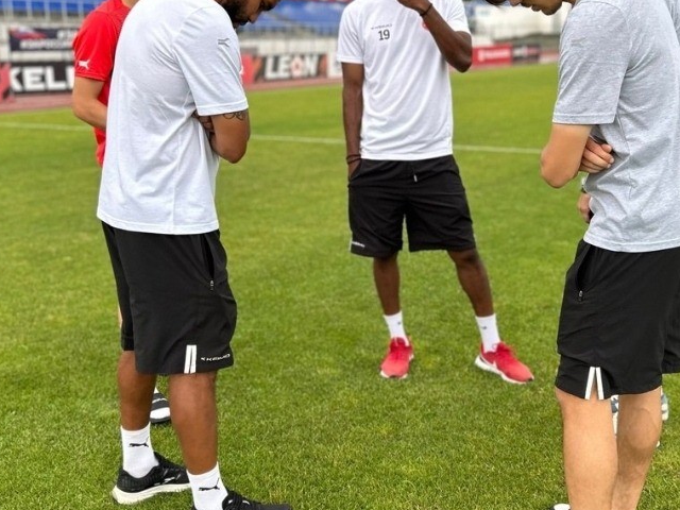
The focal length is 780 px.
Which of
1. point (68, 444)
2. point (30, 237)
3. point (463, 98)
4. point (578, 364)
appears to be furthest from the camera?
point (463, 98)

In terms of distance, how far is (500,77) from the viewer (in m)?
28.2

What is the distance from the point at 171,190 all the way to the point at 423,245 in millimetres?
1809

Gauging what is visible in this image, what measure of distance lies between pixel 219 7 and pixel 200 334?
1.02 meters

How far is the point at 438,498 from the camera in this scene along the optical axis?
2870 millimetres

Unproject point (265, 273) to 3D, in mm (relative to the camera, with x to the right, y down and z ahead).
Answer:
(-536, 131, 5657)

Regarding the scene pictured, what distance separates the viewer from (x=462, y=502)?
2.86 meters

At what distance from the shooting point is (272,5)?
2572 mm

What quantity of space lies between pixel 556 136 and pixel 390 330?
2.26 m

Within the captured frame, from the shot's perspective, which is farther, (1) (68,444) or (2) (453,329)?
(2) (453,329)

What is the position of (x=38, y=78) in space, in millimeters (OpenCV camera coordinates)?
(-7836, -4621, 20559)

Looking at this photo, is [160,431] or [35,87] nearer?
[160,431]

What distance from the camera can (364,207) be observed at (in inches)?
155

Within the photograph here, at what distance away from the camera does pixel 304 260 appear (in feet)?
19.5

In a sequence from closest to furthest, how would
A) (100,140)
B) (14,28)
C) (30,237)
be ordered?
(100,140)
(30,237)
(14,28)

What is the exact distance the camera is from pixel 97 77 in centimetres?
348

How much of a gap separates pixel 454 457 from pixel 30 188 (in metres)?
7.15

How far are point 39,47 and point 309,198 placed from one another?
60.2 feet

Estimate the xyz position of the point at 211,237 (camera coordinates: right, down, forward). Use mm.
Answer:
(-416, -59, 2568)

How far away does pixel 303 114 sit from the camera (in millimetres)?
16732

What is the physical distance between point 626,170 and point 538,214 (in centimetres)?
528

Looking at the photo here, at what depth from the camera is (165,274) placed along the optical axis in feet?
8.18

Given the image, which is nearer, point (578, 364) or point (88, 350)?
point (578, 364)
